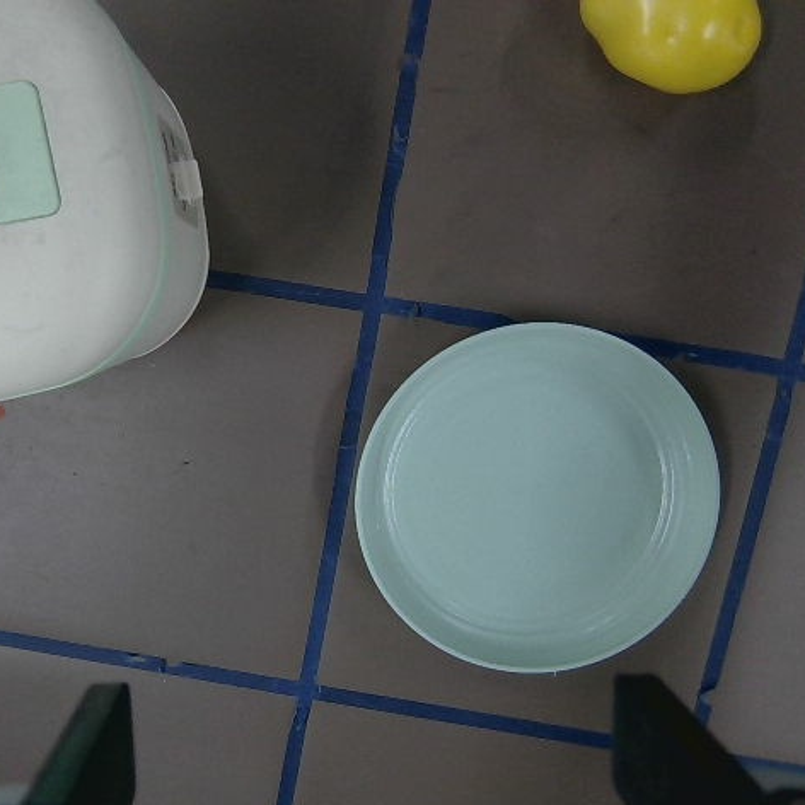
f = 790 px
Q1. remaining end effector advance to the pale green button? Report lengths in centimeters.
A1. 12.2

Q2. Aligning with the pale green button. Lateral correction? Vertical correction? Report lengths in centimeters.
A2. 11.3 to the left; 13.9 up

